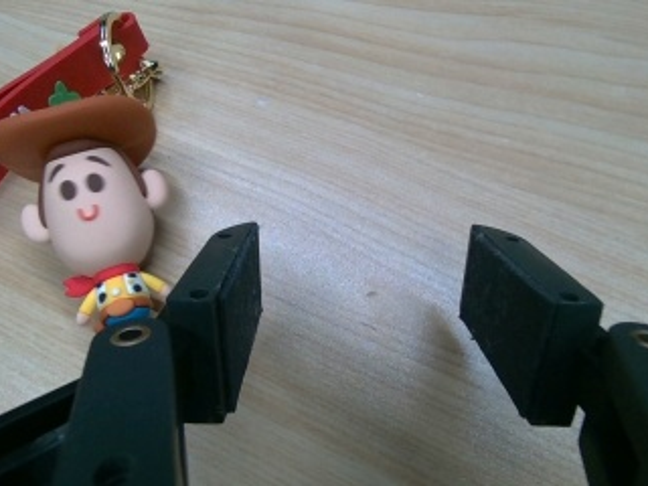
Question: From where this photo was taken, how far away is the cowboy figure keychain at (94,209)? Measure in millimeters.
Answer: About 104 mm.

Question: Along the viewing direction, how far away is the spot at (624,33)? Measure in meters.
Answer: About 0.171 m.

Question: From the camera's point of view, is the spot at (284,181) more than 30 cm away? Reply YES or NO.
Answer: NO.

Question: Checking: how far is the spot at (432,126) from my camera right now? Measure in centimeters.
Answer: About 14.7 cm.

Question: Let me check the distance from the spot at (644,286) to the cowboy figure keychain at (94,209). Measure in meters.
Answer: About 0.145 m.

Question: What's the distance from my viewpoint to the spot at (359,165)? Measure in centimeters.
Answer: About 13.9 cm.

